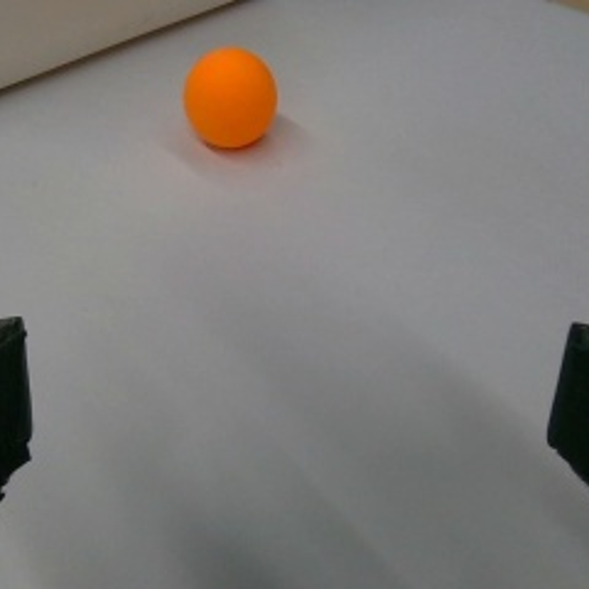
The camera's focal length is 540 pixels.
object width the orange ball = 3.7 centimetres
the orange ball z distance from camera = 21.2 centimetres
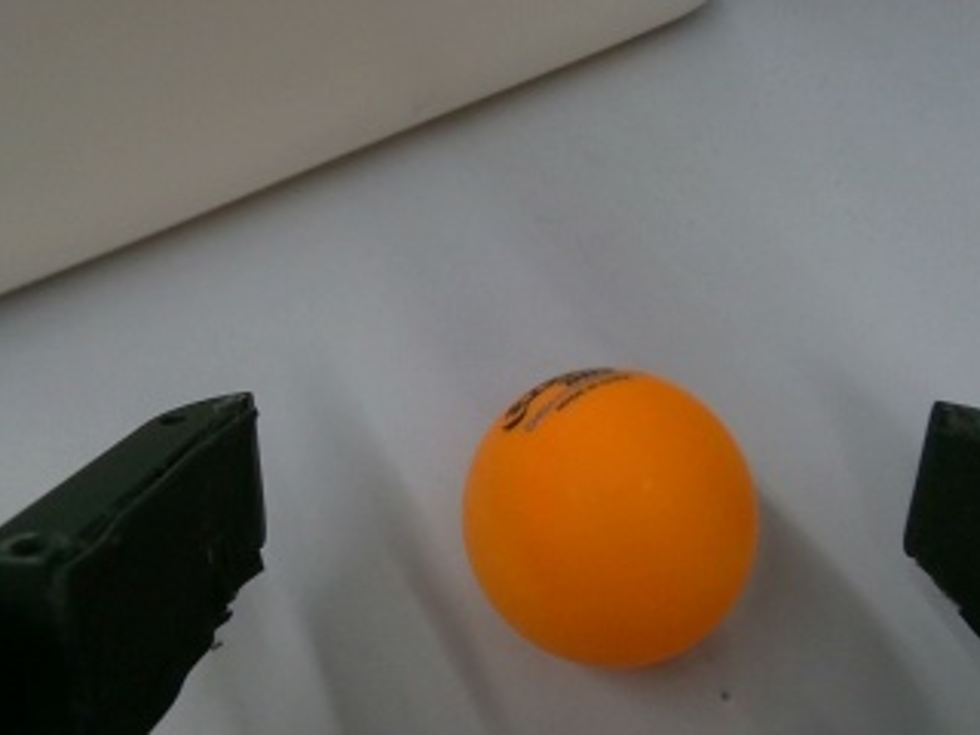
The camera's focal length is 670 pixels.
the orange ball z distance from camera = 7.8 centimetres
